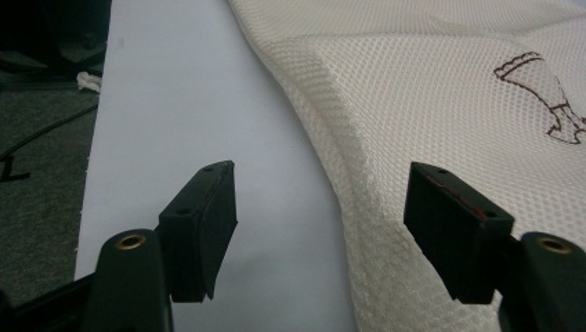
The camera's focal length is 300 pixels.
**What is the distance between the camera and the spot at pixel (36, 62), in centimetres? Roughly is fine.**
~98 cm

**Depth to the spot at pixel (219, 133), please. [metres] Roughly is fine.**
~0.16 m

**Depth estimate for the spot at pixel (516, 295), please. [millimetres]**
~62 mm

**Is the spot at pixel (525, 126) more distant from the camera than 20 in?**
No

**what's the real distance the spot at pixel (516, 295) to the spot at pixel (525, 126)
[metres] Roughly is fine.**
~0.18 m

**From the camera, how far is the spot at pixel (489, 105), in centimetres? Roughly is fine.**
~20 cm

